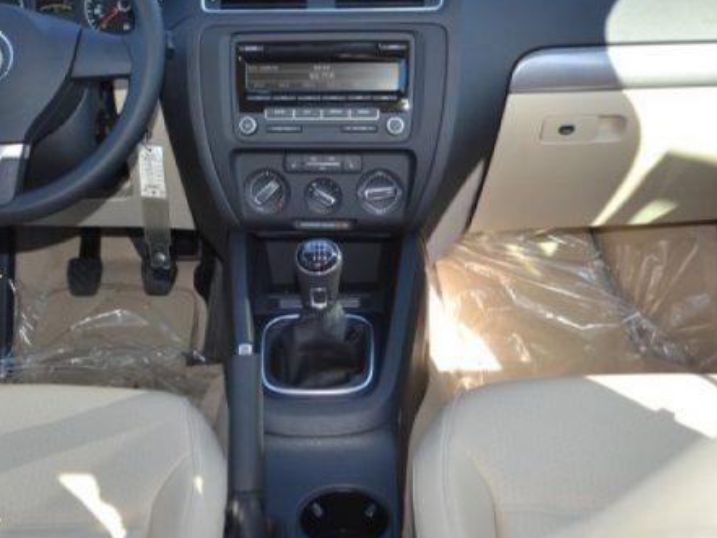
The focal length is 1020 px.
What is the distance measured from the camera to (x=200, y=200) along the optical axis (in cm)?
229

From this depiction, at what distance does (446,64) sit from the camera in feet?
6.77

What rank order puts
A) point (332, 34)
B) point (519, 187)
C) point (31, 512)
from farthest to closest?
point (519, 187)
point (332, 34)
point (31, 512)

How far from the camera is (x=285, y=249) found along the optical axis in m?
2.41

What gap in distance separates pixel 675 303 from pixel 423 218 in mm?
1035

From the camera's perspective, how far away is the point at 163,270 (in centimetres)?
284

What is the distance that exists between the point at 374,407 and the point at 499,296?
958mm

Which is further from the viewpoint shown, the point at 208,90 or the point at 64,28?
the point at 208,90

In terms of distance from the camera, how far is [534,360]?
110 inches

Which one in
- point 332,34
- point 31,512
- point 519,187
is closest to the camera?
point 31,512

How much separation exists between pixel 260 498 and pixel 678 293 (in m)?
1.52

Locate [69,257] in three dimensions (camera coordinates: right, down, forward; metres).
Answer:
(-0.84, -0.03, 2.93)

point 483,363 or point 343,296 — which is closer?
point 343,296

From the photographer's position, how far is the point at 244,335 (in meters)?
2.12

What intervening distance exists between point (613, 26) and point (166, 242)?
1109 mm

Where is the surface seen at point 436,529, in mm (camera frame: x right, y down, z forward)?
(110, 369, 1487)

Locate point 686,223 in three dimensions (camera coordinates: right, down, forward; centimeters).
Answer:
(92, -13, 288)

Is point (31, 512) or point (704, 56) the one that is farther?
point (704, 56)

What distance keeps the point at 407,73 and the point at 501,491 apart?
90cm

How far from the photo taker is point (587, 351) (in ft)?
9.27

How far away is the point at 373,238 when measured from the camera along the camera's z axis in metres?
2.33

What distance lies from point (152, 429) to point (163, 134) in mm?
767

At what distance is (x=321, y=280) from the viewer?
2.03 metres
